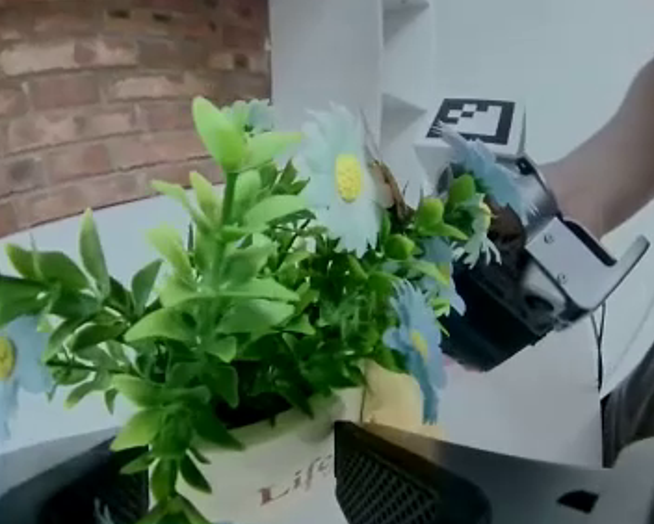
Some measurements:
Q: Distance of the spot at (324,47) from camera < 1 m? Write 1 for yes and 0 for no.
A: 1
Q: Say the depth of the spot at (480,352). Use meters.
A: 0.182 m
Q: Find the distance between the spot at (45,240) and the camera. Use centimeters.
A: 25.4 cm
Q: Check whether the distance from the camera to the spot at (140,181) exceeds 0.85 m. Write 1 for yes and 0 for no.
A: 0
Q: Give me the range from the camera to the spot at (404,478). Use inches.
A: 2.2 in
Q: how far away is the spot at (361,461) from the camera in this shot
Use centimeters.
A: 7.1 cm
